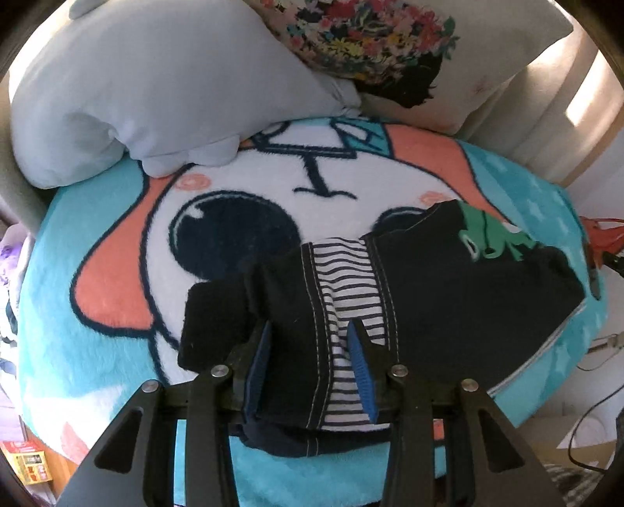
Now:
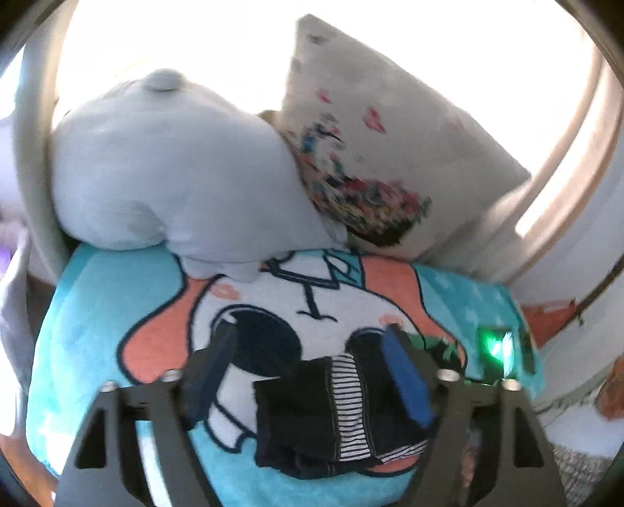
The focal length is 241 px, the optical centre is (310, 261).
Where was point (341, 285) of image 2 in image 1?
[360, 153]
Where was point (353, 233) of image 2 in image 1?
[366, 91]
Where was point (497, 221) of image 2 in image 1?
[545, 96]
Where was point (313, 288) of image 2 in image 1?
[318, 159]
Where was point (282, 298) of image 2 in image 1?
[271, 176]
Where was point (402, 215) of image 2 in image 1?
[420, 44]
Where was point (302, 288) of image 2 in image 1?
[302, 160]
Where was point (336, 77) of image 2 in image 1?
out of view
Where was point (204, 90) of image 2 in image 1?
out of view
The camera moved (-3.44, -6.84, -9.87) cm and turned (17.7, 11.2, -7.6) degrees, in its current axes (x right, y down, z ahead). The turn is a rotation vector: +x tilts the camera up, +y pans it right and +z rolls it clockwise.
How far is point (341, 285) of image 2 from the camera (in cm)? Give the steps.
In image 1: (360, 153)
Lens distortion: too large to triangulate
Estimated depth ≈ 36.4 cm
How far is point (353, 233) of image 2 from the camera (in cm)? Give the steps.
In image 1: (366, 91)
Lens distortion: too large to triangulate
Estimated depth ≈ 38.3 cm
